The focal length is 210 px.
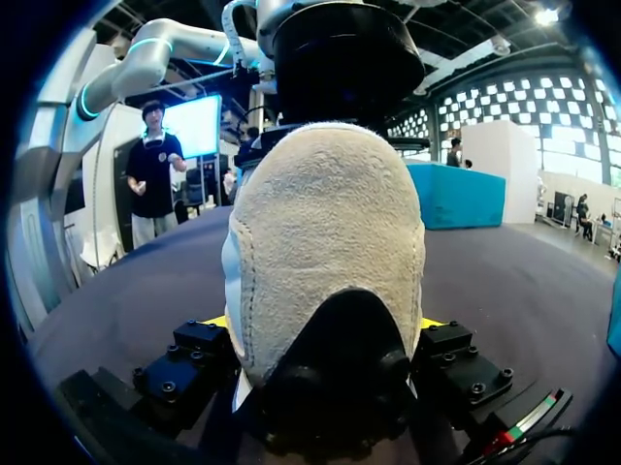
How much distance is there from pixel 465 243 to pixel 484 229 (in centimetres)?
17.3

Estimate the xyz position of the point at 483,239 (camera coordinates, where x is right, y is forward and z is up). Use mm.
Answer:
(321, 320, -4)

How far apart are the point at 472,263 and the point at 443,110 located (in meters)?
6.860

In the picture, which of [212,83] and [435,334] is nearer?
[435,334]

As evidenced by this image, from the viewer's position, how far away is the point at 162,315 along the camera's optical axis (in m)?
0.135

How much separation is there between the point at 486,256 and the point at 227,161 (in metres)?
5.275

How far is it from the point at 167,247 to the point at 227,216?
0.929ft

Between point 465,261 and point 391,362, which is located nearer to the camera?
point 391,362

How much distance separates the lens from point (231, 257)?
0.209 ft

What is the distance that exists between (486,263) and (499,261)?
0.032m

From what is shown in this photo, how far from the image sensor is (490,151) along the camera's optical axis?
3562 mm

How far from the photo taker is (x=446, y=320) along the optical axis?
0.136 metres

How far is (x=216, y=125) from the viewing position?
1.570 meters

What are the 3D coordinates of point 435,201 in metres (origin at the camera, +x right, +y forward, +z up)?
(0.228, 0.370, 0.076)

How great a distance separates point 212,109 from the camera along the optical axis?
150.5cm

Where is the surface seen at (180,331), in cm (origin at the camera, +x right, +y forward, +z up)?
(-6.1, 6.4, -4.0)

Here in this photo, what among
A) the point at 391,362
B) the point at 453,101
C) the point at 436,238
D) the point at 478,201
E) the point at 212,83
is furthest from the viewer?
the point at 453,101

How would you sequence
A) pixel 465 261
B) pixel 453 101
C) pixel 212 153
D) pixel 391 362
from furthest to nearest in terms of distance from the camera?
pixel 453 101, pixel 212 153, pixel 465 261, pixel 391 362

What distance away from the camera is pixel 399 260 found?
6.2 centimetres

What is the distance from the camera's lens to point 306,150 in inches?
2.20

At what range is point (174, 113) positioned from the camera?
1.410 metres

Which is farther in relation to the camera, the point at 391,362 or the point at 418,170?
the point at 418,170

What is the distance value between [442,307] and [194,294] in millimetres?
242
